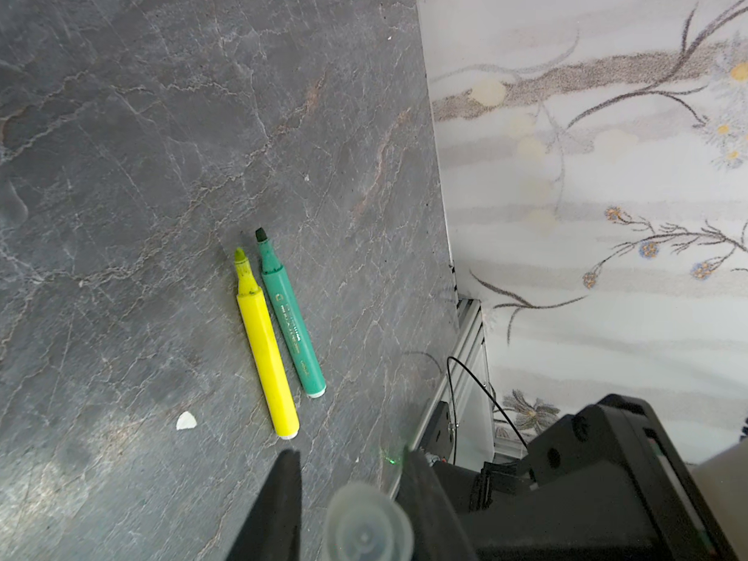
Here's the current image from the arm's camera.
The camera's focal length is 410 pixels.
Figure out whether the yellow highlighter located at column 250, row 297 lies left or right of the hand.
Easy: left.
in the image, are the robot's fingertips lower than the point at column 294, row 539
No.
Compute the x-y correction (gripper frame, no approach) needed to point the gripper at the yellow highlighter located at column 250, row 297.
The gripper should go 2.2 in to the left and 1.9 in down.
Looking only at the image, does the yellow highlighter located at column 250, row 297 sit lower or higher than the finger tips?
In the image, the yellow highlighter located at column 250, row 297 appears higher than the finger tips.
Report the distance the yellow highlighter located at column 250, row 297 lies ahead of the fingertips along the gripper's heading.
Looks like 5.2 in.
